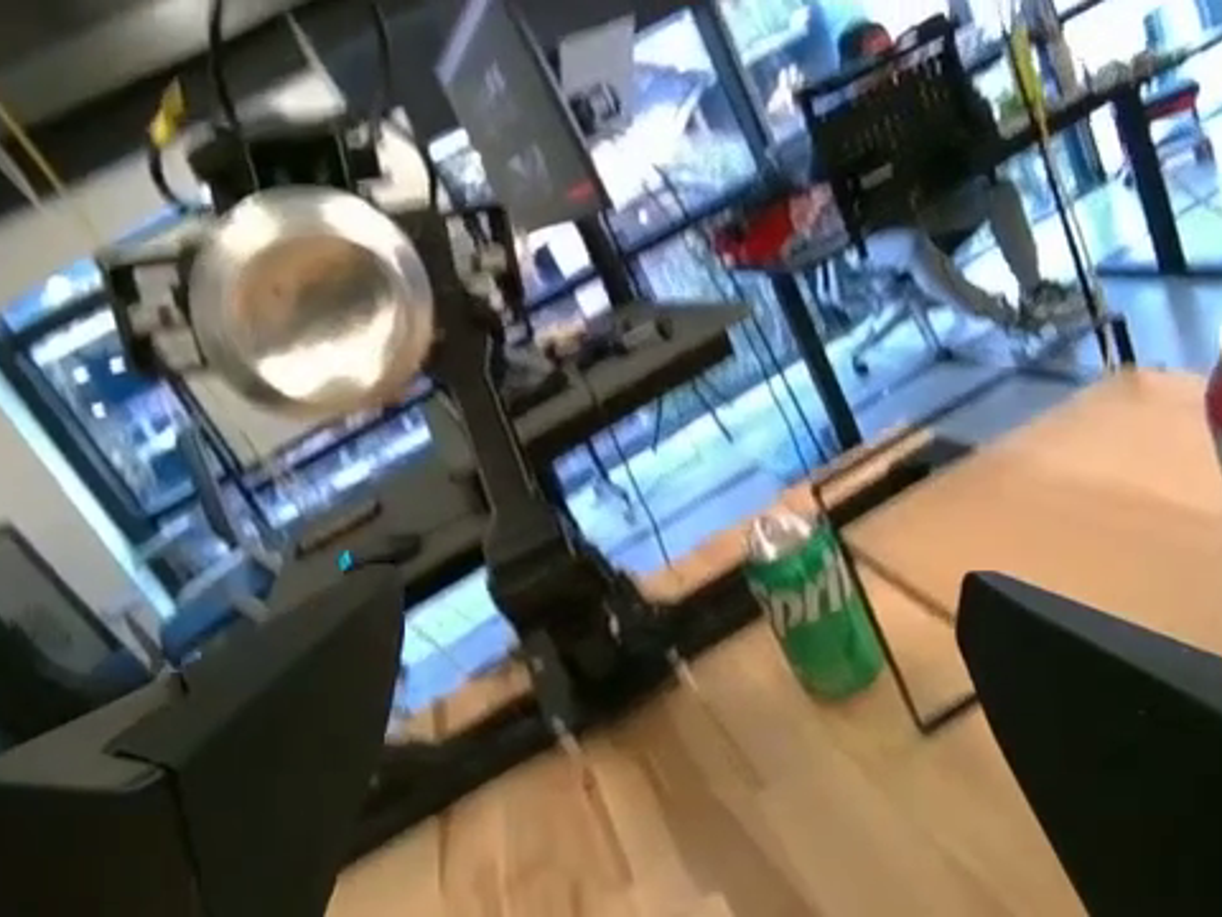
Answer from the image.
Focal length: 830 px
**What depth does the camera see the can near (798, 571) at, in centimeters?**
52.1 cm

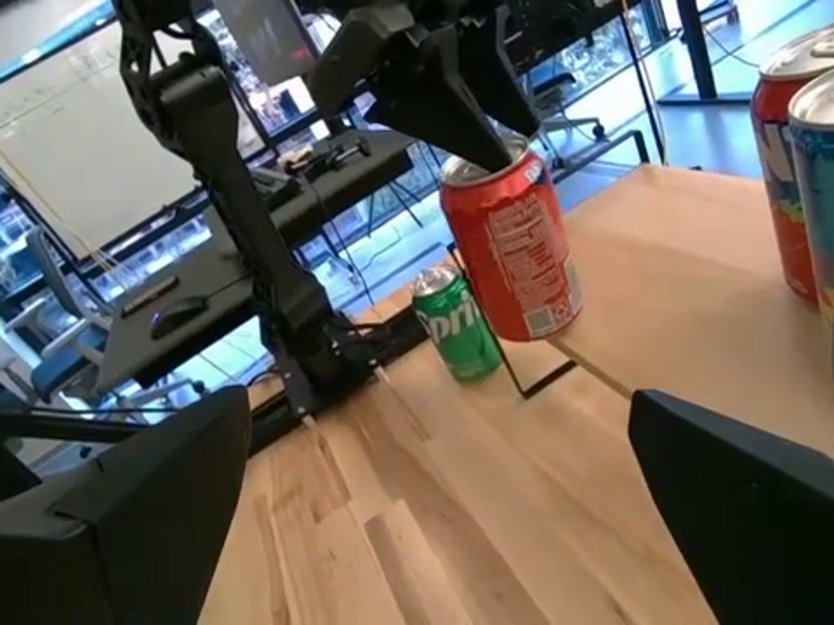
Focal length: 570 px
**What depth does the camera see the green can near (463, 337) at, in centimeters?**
57.9 cm

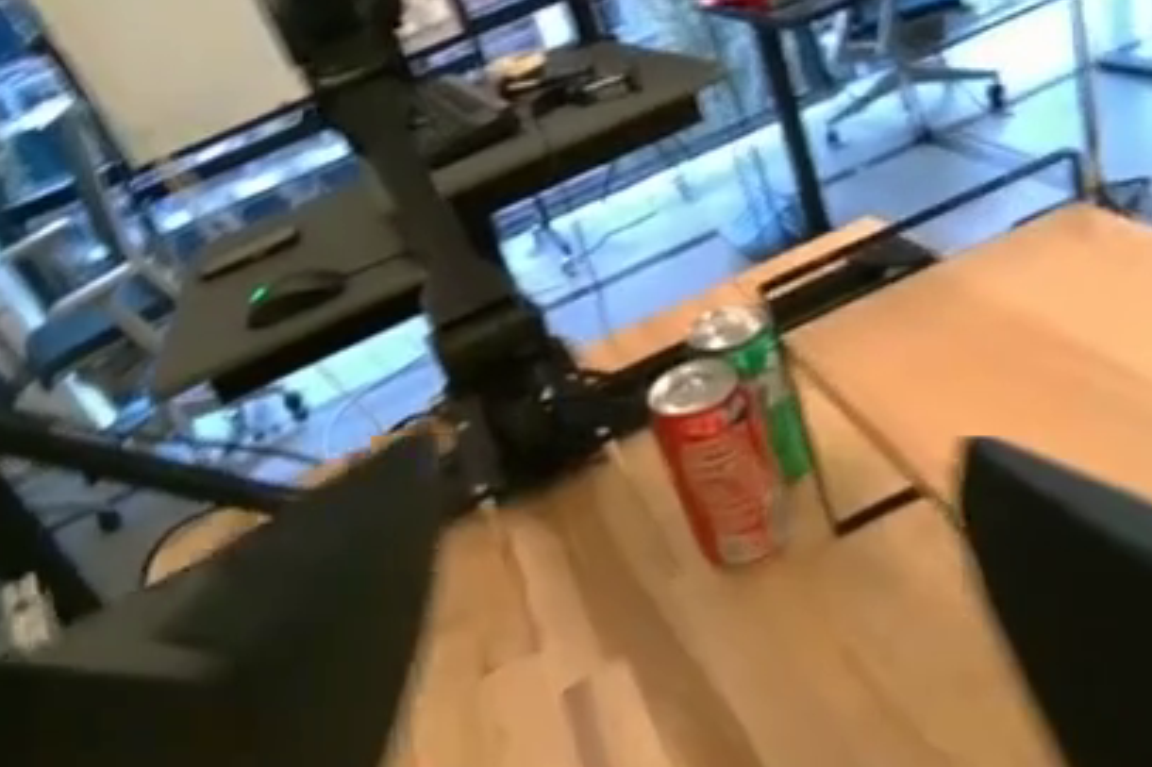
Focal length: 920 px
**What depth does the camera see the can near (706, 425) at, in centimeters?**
52.9 cm

